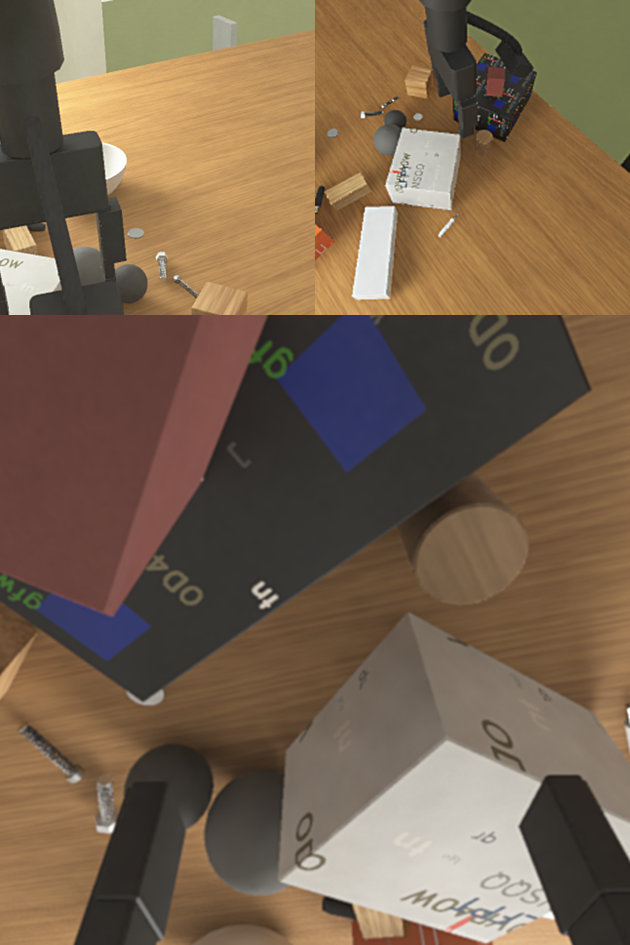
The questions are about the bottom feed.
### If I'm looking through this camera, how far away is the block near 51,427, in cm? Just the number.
3.5

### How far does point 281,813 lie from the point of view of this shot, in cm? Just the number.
21.4

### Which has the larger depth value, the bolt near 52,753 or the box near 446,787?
bolt

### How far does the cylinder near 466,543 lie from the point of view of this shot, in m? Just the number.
0.124

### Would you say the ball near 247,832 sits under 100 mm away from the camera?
No

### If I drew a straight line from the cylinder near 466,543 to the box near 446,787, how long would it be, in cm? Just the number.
8.0

